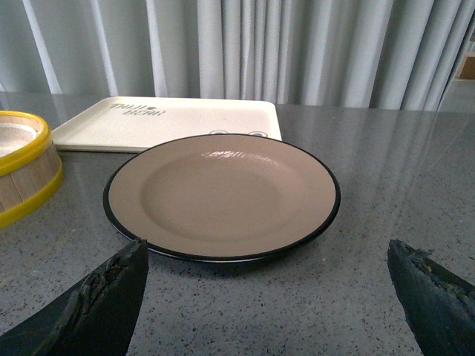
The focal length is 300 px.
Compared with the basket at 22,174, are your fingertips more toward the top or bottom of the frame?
bottom
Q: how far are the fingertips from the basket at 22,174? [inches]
12.2
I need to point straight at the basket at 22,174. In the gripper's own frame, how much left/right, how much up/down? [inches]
left: 9.2 / down: 3.0
